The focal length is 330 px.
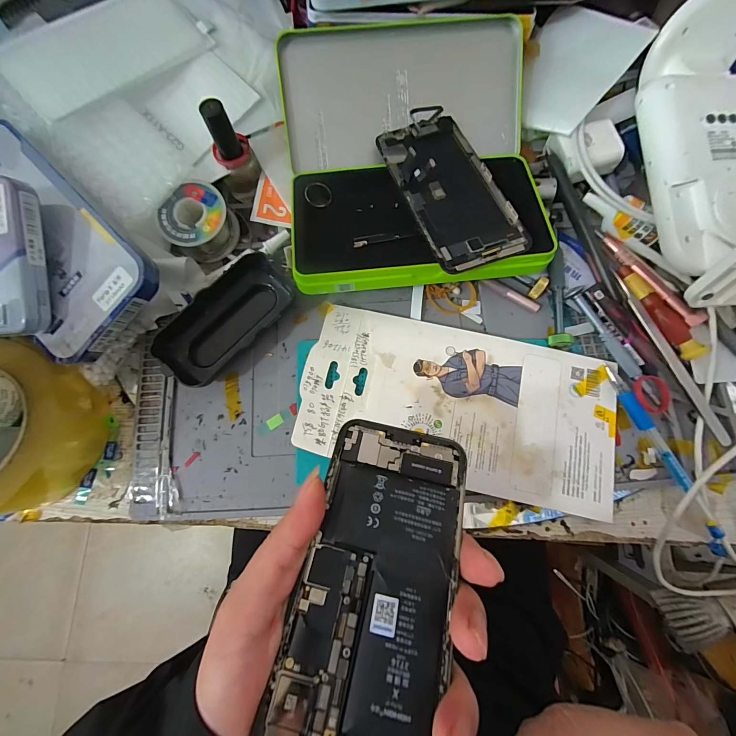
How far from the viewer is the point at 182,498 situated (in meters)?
0.248

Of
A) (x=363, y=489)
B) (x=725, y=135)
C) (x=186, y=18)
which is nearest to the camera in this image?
(x=363, y=489)

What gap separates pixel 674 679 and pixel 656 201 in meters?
0.856

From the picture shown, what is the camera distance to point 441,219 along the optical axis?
24.1 centimetres

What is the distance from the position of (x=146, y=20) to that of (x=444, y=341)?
1.161ft

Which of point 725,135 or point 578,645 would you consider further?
point 578,645

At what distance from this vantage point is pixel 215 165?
26.8 cm

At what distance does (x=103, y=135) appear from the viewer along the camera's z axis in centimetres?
25.5

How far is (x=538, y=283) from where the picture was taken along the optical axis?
0.873 feet

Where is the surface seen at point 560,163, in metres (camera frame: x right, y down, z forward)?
(0.160, -0.170, 0.276)

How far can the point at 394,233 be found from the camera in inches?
9.89

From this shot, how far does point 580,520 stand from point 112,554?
121.1 cm

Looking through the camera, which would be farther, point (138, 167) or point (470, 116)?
point (470, 116)

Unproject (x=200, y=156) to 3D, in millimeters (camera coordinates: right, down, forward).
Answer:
(-134, -171, 268)

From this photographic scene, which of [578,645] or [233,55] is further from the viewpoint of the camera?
[578,645]

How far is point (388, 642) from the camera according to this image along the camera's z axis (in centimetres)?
13.6

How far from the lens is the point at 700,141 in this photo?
0.240 meters

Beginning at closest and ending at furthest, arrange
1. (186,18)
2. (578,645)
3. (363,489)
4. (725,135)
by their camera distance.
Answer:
(363,489) < (725,135) < (186,18) < (578,645)

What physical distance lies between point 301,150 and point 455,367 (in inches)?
8.60

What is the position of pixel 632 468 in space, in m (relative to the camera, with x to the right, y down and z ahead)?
(0.196, 0.075, 0.248)

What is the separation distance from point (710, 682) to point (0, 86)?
4.123 feet

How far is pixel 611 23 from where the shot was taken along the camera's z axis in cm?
26.2

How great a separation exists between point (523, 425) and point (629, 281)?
149mm
